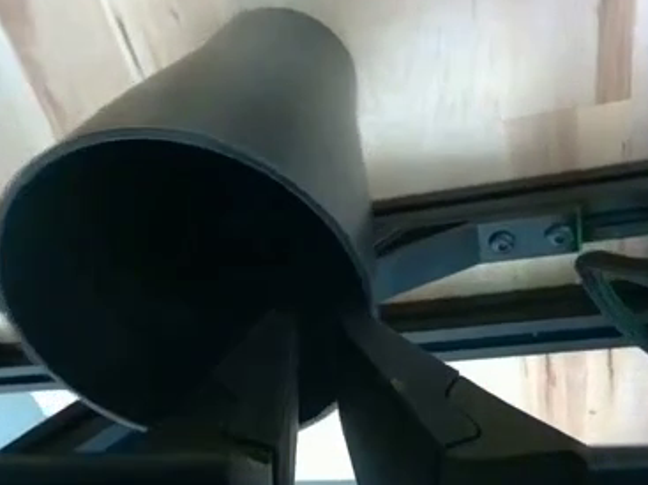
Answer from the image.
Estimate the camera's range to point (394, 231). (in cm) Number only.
22.1

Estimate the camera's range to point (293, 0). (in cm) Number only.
19.9

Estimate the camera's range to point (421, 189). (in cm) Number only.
23.6

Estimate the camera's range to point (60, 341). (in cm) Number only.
11.7

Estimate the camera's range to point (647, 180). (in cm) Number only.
21.3

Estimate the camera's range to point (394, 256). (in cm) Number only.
20.9

